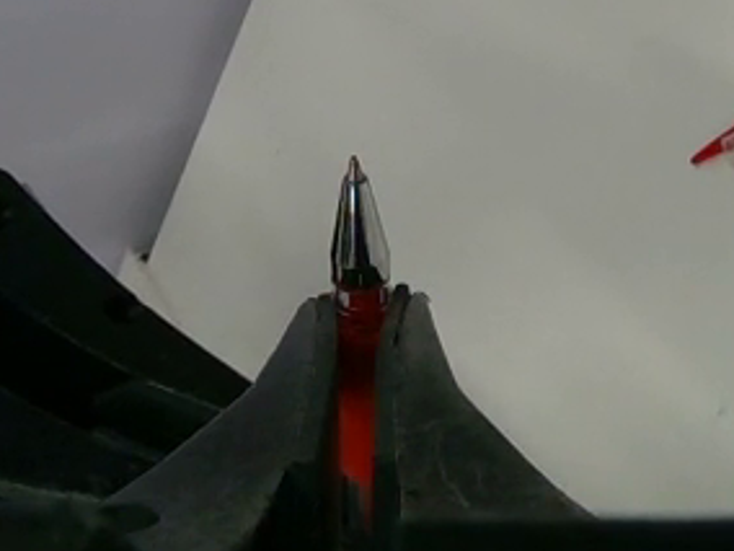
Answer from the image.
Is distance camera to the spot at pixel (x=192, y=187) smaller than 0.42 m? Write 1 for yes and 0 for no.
0

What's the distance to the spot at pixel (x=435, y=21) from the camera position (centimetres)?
46.3 cm

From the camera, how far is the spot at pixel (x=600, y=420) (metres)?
0.347 m

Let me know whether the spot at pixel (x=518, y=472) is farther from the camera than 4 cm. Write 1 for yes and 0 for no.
1

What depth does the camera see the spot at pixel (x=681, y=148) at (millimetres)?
335 mm

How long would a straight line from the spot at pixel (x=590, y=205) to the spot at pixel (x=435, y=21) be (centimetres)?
14.2 cm

